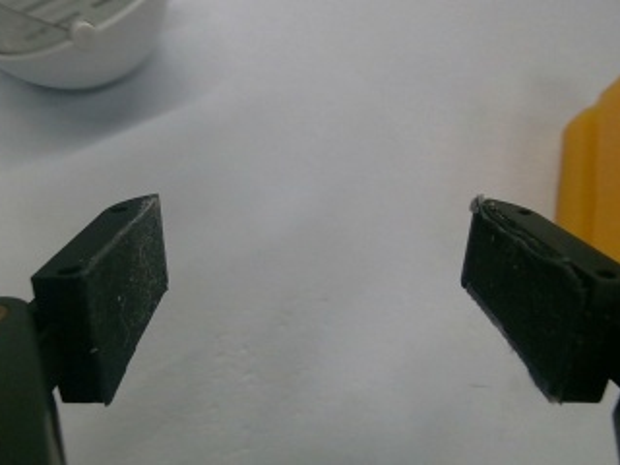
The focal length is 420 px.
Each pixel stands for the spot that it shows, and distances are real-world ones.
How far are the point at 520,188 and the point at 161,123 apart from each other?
0.589ft

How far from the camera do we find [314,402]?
0.154 metres

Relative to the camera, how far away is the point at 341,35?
9.58 inches

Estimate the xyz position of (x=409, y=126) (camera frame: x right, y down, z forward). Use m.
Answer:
(0.051, -0.055, 0.221)

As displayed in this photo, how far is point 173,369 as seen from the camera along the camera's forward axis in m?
0.150

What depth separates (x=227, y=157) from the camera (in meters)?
0.194

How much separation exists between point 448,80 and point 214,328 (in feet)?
0.611

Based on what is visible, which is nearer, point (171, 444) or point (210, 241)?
point (171, 444)

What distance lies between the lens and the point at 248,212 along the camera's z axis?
184mm

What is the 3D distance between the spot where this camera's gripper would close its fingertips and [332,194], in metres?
0.089

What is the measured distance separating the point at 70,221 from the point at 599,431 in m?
0.227

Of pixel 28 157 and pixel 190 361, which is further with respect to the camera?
pixel 28 157

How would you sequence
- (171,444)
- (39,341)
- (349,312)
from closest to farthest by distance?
(39,341) → (171,444) → (349,312)

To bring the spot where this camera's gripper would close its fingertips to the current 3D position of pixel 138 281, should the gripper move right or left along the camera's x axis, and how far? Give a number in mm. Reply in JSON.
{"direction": "left", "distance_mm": 36}

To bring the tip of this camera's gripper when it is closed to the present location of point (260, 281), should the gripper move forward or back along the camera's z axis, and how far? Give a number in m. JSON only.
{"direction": "forward", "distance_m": 0.063}

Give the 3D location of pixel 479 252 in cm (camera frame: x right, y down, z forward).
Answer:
(4.0, 0.5, 10.2)

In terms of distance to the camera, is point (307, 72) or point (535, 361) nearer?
point (535, 361)

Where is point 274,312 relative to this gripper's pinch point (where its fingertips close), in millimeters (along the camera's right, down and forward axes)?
(-14, 36, 58)

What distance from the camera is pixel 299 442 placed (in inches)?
5.80

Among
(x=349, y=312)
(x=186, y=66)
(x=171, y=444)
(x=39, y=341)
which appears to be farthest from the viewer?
(x=186, y=66)

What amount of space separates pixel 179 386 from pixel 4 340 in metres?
0.094

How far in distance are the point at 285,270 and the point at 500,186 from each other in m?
0.118

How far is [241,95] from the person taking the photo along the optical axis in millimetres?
212

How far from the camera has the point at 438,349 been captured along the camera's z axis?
0.561ft

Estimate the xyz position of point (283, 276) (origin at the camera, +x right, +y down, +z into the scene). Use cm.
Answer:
(-1.1, 1.8, 17.3)

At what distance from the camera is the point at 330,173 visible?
7.87 inches
